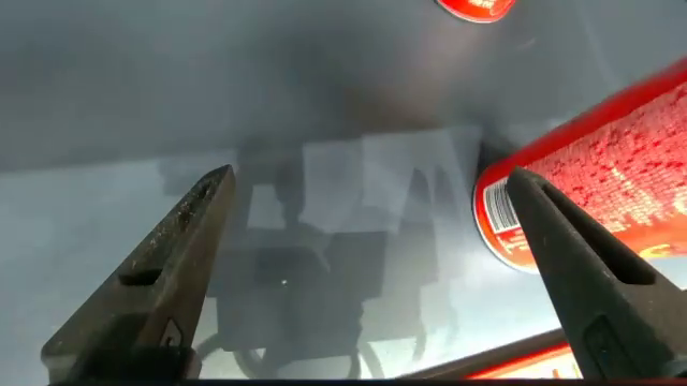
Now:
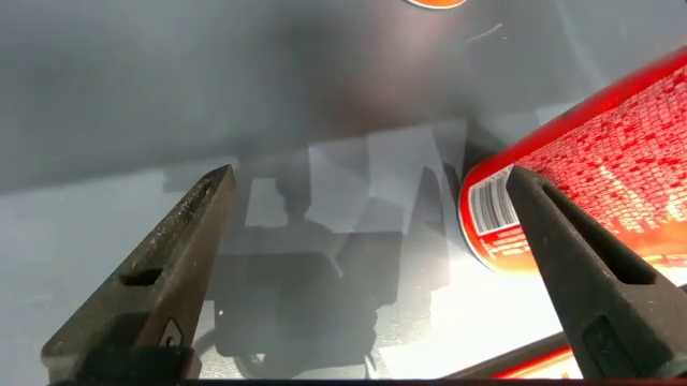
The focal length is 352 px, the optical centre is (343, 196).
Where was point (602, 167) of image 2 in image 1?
[614, 170]
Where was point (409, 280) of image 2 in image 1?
[428, 273]
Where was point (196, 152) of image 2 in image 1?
[231, 147]
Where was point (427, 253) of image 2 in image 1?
[445, 249]
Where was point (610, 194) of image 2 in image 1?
[622, 193]
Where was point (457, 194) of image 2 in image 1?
[472, 194]
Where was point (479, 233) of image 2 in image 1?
[495, 231]
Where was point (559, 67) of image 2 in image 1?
[567, 79]
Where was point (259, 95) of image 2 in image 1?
[289, 96]
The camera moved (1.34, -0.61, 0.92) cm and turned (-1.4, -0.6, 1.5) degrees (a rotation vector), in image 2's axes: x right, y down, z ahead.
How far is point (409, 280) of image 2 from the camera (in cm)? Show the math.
Same point in image 1: (428, 273)
Lens distortion: small
Without the rotation = (428, 273) rotated by (1.4, 0.6, -1.5) degrees = (433, 262)
Shift in x = 433 - 409 = 24 px
Pixels from centre = 433 - 343 = 90 px
Depth = (focal length * move right - pixels from centre * move ahead) / shift = (352 * 1.34 - 90 * 0.92) / 24 = (471.68 - 82.8) / 24 = 388.88 / 24 = 16.2 cm
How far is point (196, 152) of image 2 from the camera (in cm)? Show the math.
Same point in image 1: (231, 147)
Lens distortion: small
Without the rotation = (231, 147) rotated by (1.4, 0.6, -1.5) degrees = (233, 141)
Shift in x = 233 - 196 = 37 px
Pixels from centre = 233 - 343 = -110 px
Depth = (focal length * move right - pixels from centre * move ahead) / shift = (352 * 1.34 - (-110) * 0.92) / 37 = (471.68 - (-101.2)) / 37 = 572.88 / 37 = 15.5 cm
